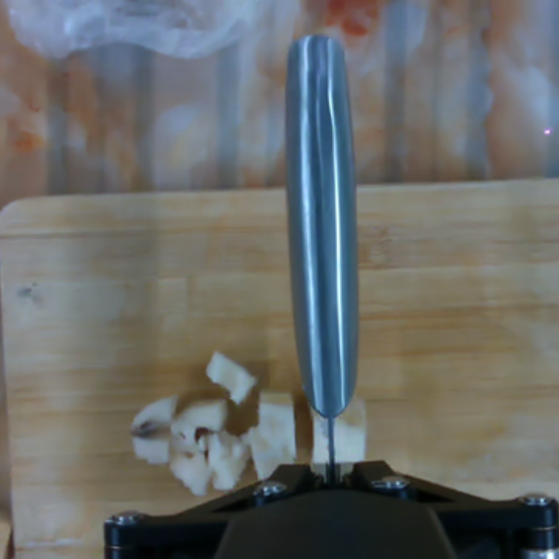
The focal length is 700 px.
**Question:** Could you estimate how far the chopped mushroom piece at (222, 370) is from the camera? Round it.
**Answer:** 32 centimeters

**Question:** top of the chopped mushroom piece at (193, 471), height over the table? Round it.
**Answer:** 3 centimeters

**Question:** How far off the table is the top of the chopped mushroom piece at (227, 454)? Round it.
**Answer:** 3 centimeters

